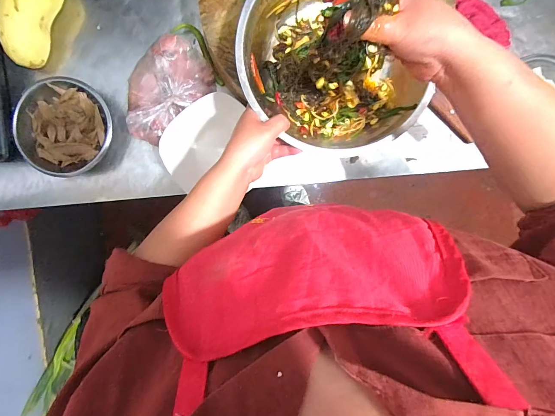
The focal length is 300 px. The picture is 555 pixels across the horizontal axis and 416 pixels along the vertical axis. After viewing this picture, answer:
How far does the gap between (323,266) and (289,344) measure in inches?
2.59

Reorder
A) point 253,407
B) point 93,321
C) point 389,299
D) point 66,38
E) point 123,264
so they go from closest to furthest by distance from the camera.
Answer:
point 253,407
point 389,299
point 93,321
point 123,264
point 66,38

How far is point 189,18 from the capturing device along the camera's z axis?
20.35 inches

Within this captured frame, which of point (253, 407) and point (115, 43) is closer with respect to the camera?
point (253, 407)

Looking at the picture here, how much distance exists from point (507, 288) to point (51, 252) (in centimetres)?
115.6

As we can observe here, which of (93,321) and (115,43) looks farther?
(115,43)

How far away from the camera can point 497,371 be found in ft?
0.548

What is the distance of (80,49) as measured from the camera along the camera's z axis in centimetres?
49.6

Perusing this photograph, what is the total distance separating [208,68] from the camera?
51.4 centimetres

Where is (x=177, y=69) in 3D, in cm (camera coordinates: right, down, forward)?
(-16.9, -23.2, 47.5)

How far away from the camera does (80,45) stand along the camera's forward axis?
49.6 cm

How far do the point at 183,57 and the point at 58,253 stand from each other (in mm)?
857

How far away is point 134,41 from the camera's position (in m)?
0.508

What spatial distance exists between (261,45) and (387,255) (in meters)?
0.341

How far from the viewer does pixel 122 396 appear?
18.5 centimetres

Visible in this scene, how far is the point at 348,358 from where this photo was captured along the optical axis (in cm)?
18.2

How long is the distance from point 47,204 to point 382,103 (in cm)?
61.0

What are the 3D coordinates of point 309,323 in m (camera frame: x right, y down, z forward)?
(0.018, 0.069, 0.185)

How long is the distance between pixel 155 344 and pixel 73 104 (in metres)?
0.453

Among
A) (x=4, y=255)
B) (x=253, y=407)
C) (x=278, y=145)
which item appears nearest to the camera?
(x=253, y=407)

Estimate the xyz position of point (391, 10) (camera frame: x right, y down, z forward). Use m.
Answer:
(0.103, -0.180, 0.272)

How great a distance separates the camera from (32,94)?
460 millimetres

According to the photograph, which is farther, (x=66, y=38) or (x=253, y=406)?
(x=66, y=38)
